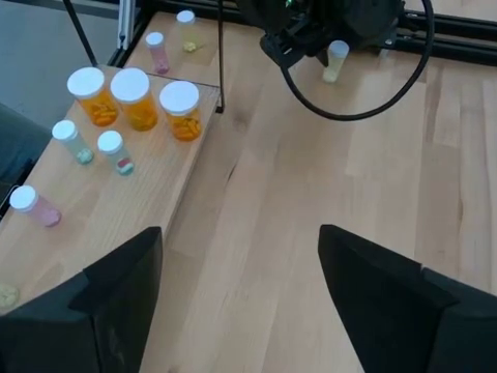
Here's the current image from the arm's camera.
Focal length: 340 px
Q1. How far are you from the white cap @ 179,93? Measure from the fingertips.
A1. The distance separating the white cap @ 179,93 from the fingertips is 30.4 cm.

